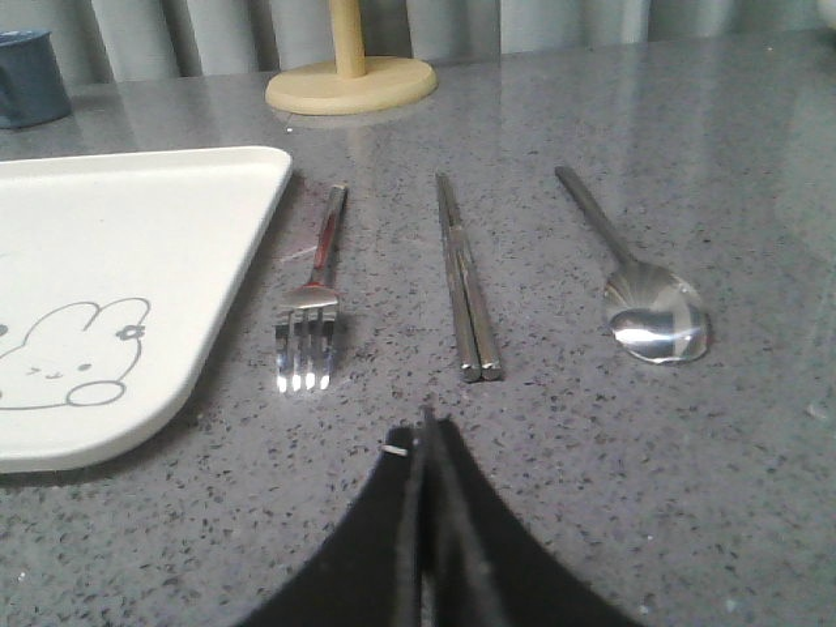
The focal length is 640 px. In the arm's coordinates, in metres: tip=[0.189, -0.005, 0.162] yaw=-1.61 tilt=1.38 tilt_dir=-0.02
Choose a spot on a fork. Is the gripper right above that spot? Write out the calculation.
Fork: at (311, 310)
Spot straight below the gripper: below the picture
Gap right in the picture: about -0.048 m
Gap up in the picture: about 0.128 m
Picture right, in the arm's axes = (cos(yaw), sin(yaw)) = (cos(-1.61), sin(-1.61)) = (-0.039, -0.999)
Picture up, in the arm's axes = (-sin(yaw), cos(yaw)) = (0.999, -0.039)
Move = gap right * picture right + gap up * picture up = -0.048 * (-0.039, -0.999) + 0.128 * (0.999, -0.039) = (0.130, 0.043) m
New position = tip + move = (0.189, -0.005) + (0.130, 0.043) = (0.319, 0.038) m
Distance to move = sqrt(0.130^2 + 0.043^2) = 0.137 m
Lined up (within 0.02 m)? 0.137 >= 0.02, so no
